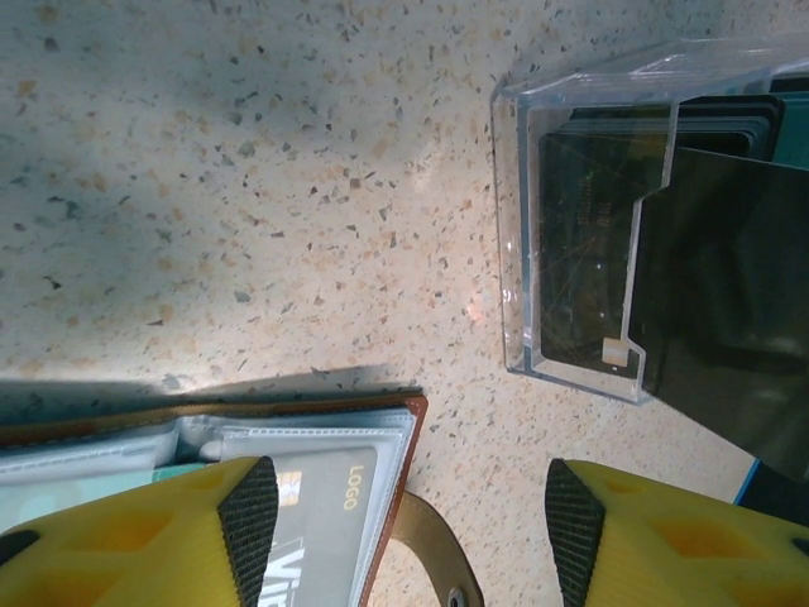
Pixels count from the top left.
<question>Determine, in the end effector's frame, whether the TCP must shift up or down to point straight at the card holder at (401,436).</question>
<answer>down</answer>
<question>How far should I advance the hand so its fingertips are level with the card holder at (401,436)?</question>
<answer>~4.6 centimetres</answer>
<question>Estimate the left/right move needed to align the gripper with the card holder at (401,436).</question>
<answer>0.3 centimetres left</answer>
